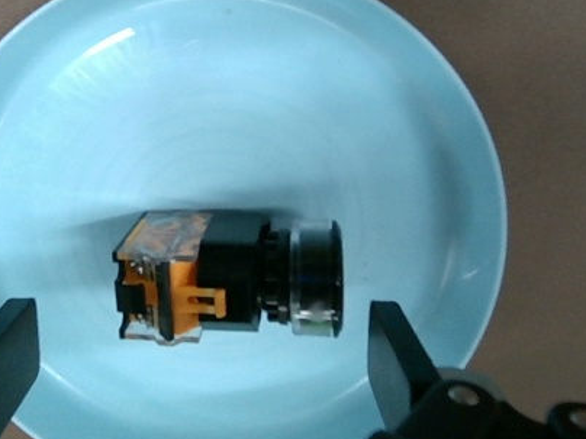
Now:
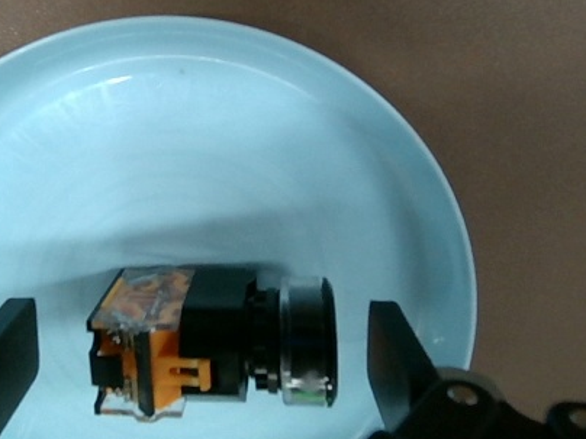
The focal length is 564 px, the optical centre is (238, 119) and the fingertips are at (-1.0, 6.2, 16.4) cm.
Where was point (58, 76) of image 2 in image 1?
[111, 14]
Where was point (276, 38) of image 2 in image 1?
out of view
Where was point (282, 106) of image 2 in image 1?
[325, 46]
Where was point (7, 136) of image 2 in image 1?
[64, 72]
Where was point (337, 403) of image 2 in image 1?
[342, 334]
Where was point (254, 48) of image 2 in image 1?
out of view
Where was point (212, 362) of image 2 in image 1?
[227, 292]
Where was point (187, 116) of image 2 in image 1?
[233, 55]
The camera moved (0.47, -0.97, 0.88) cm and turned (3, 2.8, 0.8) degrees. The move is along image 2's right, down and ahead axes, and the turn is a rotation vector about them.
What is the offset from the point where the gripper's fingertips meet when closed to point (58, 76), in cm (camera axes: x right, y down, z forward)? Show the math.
Match in image 1: (111, 14)
Lens distortion: small
With the camera's turn undone = (111, 14) rotated by (-3, -2.8, -0.8) degrees = (82, 45)
Disparity in y = 45 − 76 = -31 px
Pixels from centre = 45 − 119 = -74 px
Depth = (focal length × move down − pixels from centre × move ahead) ÷ disparity = (564 × (-0.97) − (-74) × 0.88) ÷ (-31) = (-547.08 − (-65.12)) ÷ (-31) = -481.96 ÷ (-31) = 15.5 cm
Right of the camera = (x − centre x) × depth ÷ focal length = (58 − 238) × 15.5 ÷ 564 = -4.9 cm
Down from the camera = (y − centre y) × depth ÷ focal length = (76 − 119) × 15.5 ÷ 564 = -1.2 cm
Offset = (right, down, depth) − fingertips = (-4.9, -1.2, 15.5) − (-1.0, 6.2, 16.4) = (-3.9, -7.4, -0.9) cm
Would closing now pinch that exact spot? no
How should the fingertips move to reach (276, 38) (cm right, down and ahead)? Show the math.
Match in image 1: out of view, so can't triangulate
Depth ≈ 15.3 cm
Right of the camera = (x − centre x) × depth ÷ focal length = (276 − 238) × 15.3 ÷ 564 = 1.0 cm
Down from the camera = (y − centre y) × depth ÷ focal length = (38 − 119) × 15.3 ÷ 564 = -2.2 cm
Offset = (right, down, depth) − fingertips = (1.0, -2.2, 15.3) − (-1.0, 6.2, 16.4) = (2.0, -8.4, -1.1) cm
Would closing now pinch that exact spot? no
